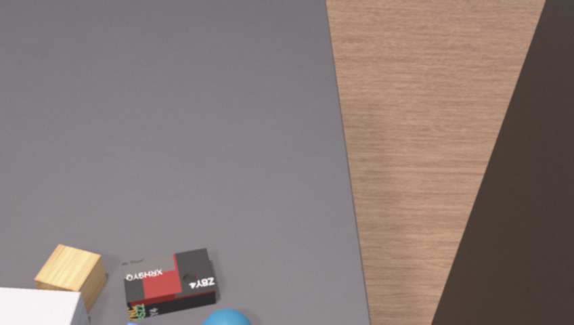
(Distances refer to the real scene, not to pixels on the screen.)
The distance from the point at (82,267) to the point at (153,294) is 6.2 cm.
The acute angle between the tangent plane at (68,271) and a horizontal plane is 0 degrees.
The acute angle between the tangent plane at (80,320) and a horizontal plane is 90 degrees.
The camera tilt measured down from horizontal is 43 degrees.
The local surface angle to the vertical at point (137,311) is 0 degrees.
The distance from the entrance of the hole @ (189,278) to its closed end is 0.4 cm.
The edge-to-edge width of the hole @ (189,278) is 1.1 cm.
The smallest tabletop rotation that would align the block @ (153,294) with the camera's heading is 72 degrees.
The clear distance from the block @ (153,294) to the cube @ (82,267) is 1.6 cm.
